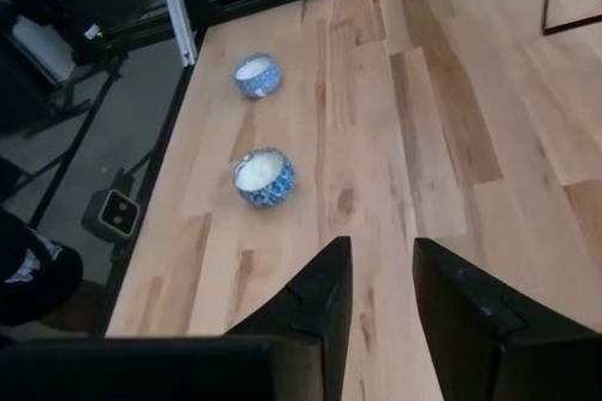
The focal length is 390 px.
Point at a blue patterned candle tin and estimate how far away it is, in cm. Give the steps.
Position in the image: (265, 174)
Opposite edges: (244, 198), (285, 156)
Size in the image = sqrt((285 - 244)**2 + (198 - 156)**2) = 59 px
Real size ~ 6.1 cm
Distance from the camera = focal length * real size / size in the image = 390 * 6.1 / 59 = 40.3 cm
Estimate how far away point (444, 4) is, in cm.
55.3
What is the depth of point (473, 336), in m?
0.067
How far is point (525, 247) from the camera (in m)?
0.321
